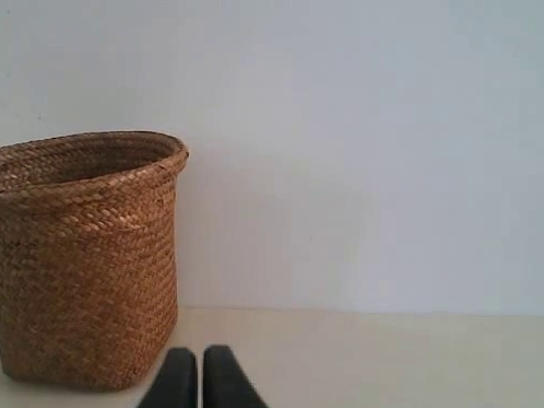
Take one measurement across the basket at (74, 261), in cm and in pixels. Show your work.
True span ~ 27.6 cm
Edges: (56, 138), (56, 385)
Span in pixels = 385 - 138 = 247 px
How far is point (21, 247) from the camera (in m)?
0.465
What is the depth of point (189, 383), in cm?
9.7
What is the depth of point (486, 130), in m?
0.574
